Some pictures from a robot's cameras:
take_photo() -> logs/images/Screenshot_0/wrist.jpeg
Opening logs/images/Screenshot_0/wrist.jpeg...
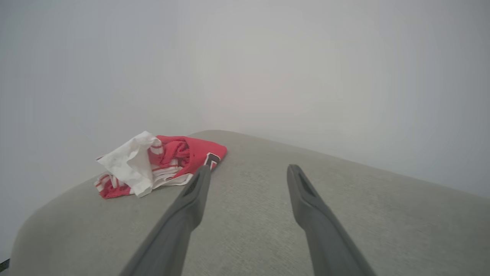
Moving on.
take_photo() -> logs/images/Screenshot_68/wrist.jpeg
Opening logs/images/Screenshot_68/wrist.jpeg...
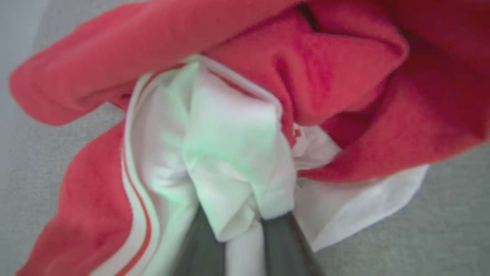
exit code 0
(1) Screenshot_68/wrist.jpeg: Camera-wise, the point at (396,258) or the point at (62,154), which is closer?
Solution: The point at (396,258)
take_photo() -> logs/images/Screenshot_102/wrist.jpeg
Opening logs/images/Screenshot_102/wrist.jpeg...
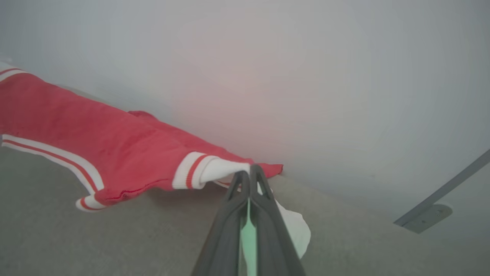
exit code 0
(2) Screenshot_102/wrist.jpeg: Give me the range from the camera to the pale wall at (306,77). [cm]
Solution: 30.4 cm
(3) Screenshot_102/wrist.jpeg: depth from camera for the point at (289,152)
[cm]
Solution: 41.2 cm
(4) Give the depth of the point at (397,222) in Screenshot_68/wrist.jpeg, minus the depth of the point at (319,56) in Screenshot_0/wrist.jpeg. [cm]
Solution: -36.4 cm
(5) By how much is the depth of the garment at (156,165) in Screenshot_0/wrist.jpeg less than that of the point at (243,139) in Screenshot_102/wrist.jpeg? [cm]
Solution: 10.3 cm
